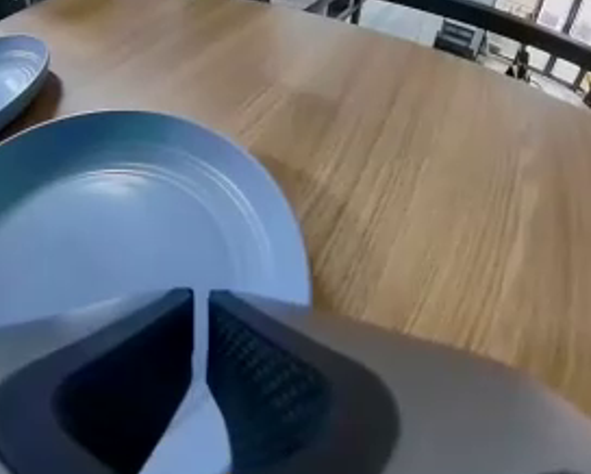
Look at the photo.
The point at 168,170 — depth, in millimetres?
220
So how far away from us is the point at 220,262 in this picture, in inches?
7.8
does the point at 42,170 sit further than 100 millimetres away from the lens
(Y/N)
Y
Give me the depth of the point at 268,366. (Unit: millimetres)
88
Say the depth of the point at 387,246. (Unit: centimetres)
22.3
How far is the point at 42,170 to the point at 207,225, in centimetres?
13.8
